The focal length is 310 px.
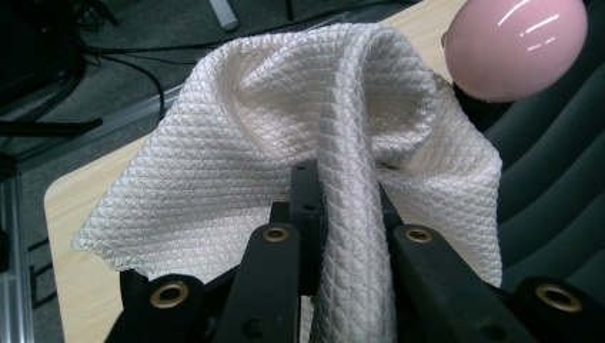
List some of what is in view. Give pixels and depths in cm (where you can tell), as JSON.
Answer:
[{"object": "pink knob", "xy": [515, 45]}, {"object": "pale cloth", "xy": [300, 135], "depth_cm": 14.2}]

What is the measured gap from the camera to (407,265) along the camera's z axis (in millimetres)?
67

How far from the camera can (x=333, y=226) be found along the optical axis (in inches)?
3.16

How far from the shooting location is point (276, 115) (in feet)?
0.458

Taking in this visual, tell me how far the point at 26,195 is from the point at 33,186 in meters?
0.036

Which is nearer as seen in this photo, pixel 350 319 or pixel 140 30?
pixel 350 319

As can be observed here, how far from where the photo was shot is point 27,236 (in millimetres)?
1040

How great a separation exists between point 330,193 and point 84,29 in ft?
5.693

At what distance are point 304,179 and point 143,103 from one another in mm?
1282

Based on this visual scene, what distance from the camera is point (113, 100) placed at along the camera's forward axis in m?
1.220

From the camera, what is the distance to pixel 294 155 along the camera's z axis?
0.477 feet

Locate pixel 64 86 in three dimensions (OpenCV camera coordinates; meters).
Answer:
(-0.973, -0.350, 1.258)

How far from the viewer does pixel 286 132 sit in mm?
142

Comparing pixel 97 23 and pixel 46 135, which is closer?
pixel 46 135

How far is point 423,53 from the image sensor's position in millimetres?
388

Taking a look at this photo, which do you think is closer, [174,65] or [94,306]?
[94,306]

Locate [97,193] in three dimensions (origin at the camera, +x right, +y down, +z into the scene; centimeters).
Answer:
(-24.3, 2.6, 36.6)

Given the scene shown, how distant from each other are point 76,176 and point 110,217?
320 millimetres
